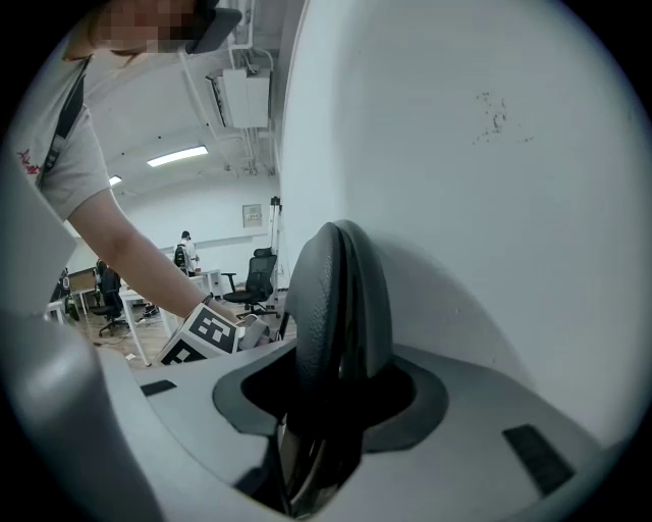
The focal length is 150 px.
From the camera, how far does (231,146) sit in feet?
7.89

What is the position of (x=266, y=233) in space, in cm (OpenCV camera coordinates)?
(-161.0, -71.7, 379.7)

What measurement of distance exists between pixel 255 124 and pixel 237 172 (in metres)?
2.01

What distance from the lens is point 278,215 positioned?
8.730ft

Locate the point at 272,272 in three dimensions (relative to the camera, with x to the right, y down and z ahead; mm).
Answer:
(-886, 176, 2350)

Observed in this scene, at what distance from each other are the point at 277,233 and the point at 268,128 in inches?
77.09

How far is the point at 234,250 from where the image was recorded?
359.2 cm

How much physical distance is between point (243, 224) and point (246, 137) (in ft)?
6.74

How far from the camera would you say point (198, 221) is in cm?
319.9

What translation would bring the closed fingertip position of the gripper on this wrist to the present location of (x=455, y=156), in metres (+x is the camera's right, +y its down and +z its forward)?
(0.094, -0.125, -0.032)

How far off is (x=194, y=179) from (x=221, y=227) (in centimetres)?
159.1

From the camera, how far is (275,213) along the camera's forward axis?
2607 millimetres

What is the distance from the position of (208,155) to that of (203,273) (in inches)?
106.01

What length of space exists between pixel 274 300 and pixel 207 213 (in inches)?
115.74

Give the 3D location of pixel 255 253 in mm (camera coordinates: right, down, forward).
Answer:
(-1246, -140, 2469)

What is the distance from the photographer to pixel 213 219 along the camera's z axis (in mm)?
3330

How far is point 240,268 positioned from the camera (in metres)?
3.68

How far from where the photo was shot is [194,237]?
320.9cm

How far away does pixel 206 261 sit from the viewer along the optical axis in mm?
3378
